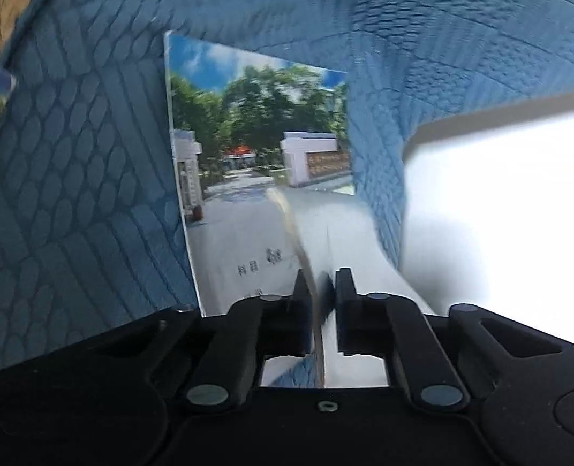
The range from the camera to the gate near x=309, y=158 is 10.3 in.
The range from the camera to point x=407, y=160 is 20.4 in.
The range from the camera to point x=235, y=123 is 8.2 in.
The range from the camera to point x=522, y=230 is 16.1 in.
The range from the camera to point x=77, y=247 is 5.5 in.
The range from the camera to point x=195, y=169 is 7.4 in.
